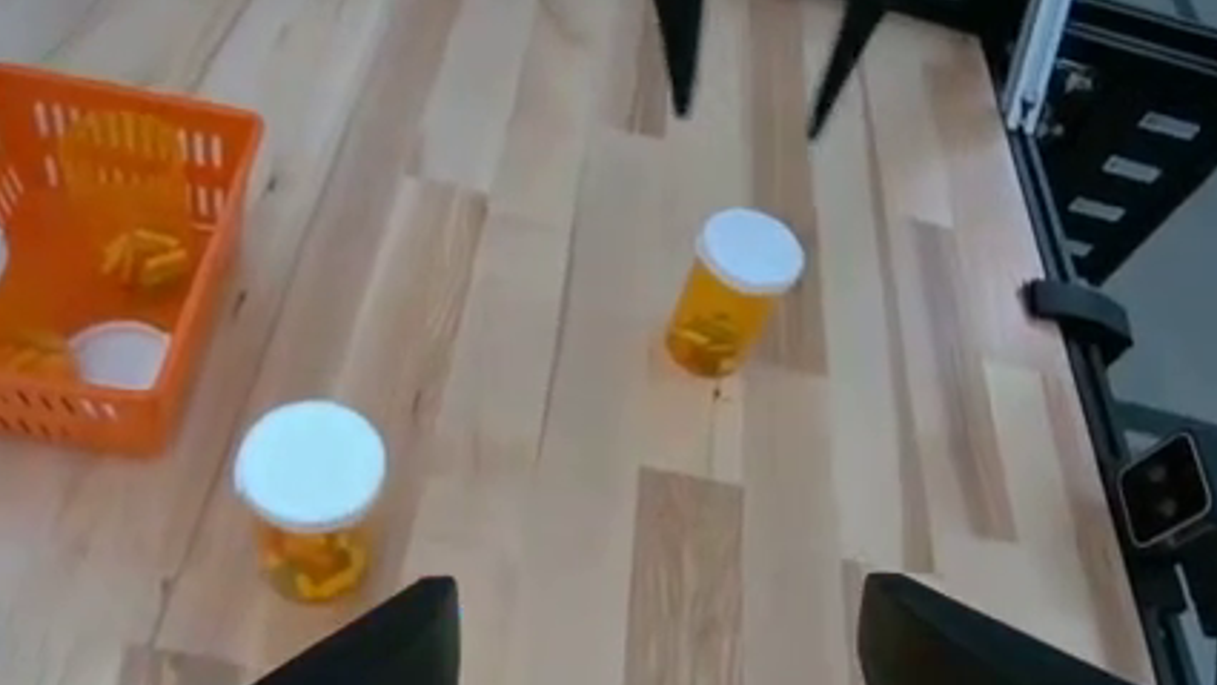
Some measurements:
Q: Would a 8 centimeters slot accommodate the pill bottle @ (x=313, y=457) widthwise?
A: Yes.
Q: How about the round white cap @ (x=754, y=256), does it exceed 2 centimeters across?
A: Yes.
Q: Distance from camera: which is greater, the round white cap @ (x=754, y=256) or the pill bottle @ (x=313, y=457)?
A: The round white cap.
